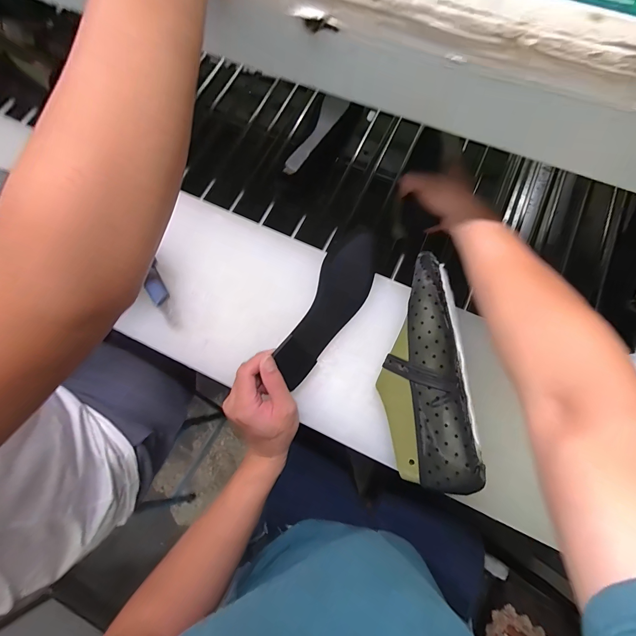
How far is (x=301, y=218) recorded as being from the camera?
591 mm

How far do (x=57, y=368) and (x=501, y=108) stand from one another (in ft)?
1.39

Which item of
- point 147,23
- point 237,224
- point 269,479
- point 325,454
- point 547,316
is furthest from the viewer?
point 325,454

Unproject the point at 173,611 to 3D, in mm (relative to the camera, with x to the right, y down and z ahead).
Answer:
(-159, 325, 378)

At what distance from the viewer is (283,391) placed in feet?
1.31

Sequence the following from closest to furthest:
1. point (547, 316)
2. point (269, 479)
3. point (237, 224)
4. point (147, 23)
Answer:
point (147, 23)
point (547, 316)
point (269, 479)
point (237, 224)

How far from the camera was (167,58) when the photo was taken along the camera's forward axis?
0.728 feet

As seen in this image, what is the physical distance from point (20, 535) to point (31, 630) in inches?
39.97

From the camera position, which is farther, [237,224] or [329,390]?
[237,224]

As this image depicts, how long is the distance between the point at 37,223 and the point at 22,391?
11.0 centimetres

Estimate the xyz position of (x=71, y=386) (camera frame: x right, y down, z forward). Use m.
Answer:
(-0.385, 0.108, 0.529)

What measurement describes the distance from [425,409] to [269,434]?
18.5 centimetres

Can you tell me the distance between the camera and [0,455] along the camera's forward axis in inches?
15.51

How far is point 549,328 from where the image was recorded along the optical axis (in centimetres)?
26.8

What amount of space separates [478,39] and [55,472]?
0.64 m

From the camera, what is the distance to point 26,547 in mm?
425

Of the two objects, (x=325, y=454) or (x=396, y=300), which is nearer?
(x=396, y=300)

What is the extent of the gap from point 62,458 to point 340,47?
0.59 metres

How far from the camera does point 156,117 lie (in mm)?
225

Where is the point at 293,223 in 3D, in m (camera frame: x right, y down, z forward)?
(-0.044, -0.171, 0.593)

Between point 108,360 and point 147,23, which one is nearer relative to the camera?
point 147,23

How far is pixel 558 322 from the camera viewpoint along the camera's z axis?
0.867 ft

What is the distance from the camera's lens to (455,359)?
38.5cm
